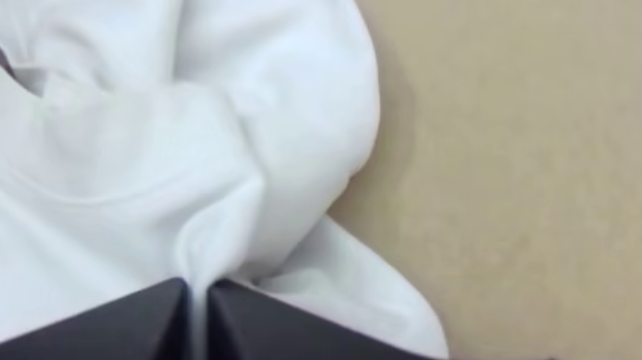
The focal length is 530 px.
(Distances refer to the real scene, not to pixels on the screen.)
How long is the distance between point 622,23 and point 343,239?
7.31 inches

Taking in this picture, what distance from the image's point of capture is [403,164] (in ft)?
0.65

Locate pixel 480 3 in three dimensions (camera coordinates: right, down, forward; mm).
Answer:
(76, -78, 225)

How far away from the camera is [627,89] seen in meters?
0.22

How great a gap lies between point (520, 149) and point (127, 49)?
152 mm

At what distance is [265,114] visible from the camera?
0.528ft

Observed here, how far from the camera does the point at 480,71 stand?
0.21m

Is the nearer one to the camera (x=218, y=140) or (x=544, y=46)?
(x=218, y=140)

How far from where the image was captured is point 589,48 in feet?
0.73

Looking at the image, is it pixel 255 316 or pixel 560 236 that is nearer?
pixel 255 316

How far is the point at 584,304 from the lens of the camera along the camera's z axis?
184mm

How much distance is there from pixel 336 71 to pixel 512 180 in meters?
0.09

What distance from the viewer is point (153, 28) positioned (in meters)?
0.15

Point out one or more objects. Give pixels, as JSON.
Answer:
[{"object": "neckline", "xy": [78, 192]}]

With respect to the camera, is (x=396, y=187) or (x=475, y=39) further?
(x=475, y=39)

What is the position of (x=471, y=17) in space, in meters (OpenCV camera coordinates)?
(0.070, -0.070, 0.222)

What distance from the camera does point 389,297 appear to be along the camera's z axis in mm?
168

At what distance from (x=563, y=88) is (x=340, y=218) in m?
0.12
